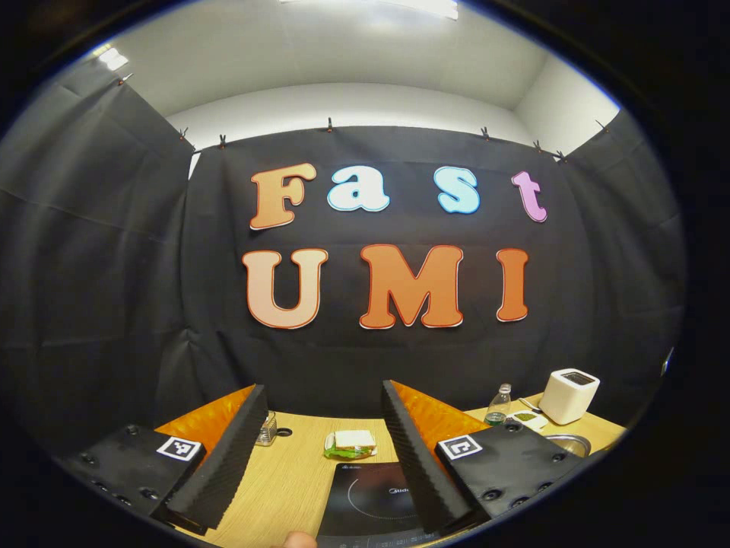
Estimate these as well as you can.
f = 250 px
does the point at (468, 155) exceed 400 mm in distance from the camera Yes
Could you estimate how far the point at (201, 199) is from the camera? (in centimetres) 86.8 cm
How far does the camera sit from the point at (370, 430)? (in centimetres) 58.8 cm
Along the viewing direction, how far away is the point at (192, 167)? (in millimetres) 891 mm
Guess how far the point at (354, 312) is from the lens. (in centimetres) 80.1 cm
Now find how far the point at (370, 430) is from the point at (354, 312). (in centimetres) 44.3 cm
